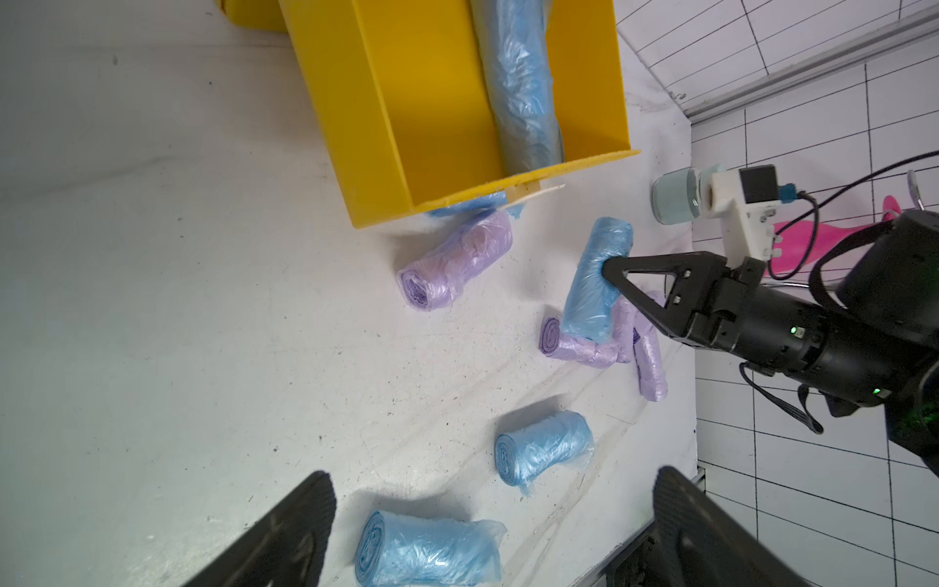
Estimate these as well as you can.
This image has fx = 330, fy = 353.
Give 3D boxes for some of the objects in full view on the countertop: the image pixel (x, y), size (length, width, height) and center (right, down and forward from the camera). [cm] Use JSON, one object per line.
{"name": "purple plastic bag roll", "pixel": [434, 281], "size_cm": [9.9, 3.5, 3.7], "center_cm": [-0.9, -2.8, 26.3]}

